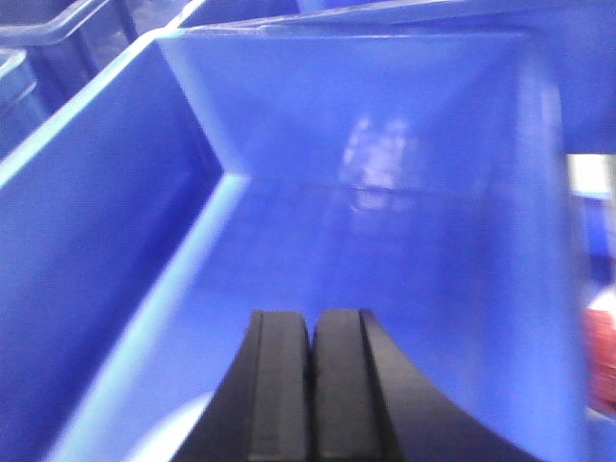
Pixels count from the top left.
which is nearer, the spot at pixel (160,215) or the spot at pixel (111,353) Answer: spot at pixel (111,353)
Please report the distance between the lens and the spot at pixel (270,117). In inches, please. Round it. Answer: 19
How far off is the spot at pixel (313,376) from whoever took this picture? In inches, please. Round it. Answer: 4
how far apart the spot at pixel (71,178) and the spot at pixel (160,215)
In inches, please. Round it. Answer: 5
